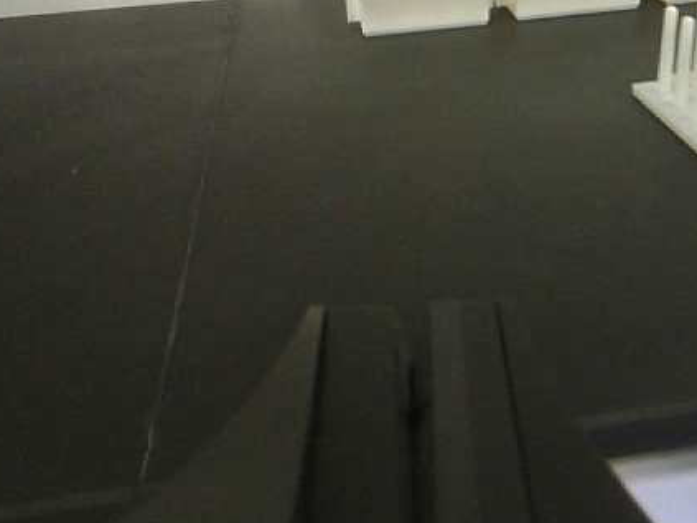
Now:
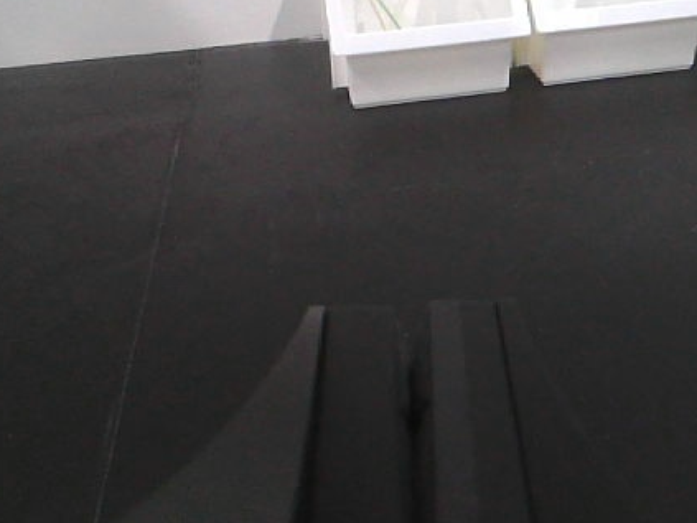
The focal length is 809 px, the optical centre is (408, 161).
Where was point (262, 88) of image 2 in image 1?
[291, 23]
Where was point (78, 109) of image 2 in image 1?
[144, 38]
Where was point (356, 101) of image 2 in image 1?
[367, 31]
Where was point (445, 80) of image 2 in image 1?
[438, 13]
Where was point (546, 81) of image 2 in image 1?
[519, 17]
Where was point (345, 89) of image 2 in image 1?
[357, 23]
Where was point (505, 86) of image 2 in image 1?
[485, 20]
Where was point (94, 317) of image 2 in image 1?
[175, 159]
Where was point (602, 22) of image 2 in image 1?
out of view
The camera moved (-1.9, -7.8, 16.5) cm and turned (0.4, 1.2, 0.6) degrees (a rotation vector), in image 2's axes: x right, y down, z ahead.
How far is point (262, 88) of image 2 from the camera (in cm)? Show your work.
Match in image 1: (291, 23)
Lens distortion: small
With the camera's turn undone = (291, 23) rotated by (-0.4, -1.2, -0.6) degrees = (272, 30)
Shift in y = 30 − 88 = -58 px
Pixels from centre = 30 − 161 = -131 px
Depth = (focal length × move down − pixels from centre × move ahead) / shift = (809 × (-7.8) − (-131) × 16.5) / (-58) = (-6310.2 − (-2161.5)) / (-58) = -4148.7 / (-58) = 71.5 cm
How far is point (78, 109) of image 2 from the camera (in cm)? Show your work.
Match in image 1: (144, 38)
Lens distortion: small
With the camera's turn undone = (144, 38) rotated by (-0.4, -1.2, -0.6) degrees = (124, 46)
Shift in y = 46 − 109 = -63 px
Pixels from centre = 46 − 161 = -115 px
Depth = (focal length × move down − pixels from centre × move ahead) / shift = (809 × (-7.8) − (-115) × 16.5) / (-63) = (-6310.2 − (-1897.5)) / (-63) = -4412.7 / (-63) = 70.0 cm
